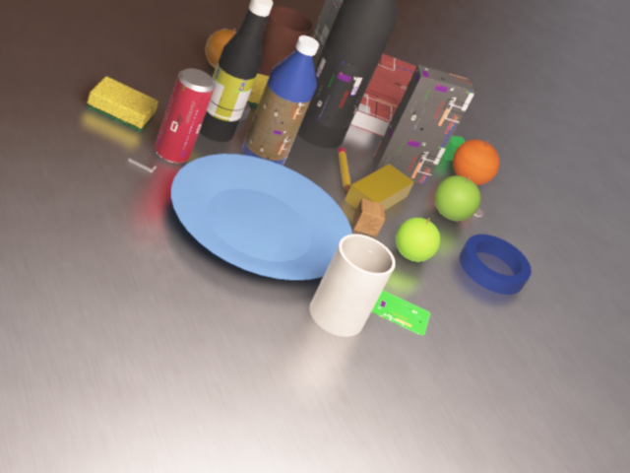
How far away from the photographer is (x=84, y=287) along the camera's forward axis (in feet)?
4.460

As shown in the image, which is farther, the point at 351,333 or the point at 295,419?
the point at 351,333

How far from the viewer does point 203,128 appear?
5.569 ft

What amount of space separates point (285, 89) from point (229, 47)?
0.335 ft

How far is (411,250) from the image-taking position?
1.613 meters

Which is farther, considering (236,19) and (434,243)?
(236,19)

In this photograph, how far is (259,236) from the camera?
5.099 ft

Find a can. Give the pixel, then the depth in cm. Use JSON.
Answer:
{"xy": [184, 115], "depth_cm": 156.7}

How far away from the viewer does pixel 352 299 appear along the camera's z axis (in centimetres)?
142.0

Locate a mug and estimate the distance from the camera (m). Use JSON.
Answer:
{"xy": [351, 285], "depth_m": 1.409}

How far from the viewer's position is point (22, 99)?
1.609 m

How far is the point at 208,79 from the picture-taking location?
1.567 meters

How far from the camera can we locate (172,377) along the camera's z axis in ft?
4.254

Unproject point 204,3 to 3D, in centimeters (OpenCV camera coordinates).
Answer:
(-20.0, -42.1, 203.1)

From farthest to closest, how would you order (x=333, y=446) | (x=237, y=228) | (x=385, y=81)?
(x=385, y=81) > (x=237, y=228) > (x=333, y=446)

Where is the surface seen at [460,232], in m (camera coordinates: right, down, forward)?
(0.226, -0.007, 1.751)

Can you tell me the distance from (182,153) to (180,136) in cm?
3.0

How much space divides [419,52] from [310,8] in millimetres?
229

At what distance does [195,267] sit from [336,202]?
1.021 feet
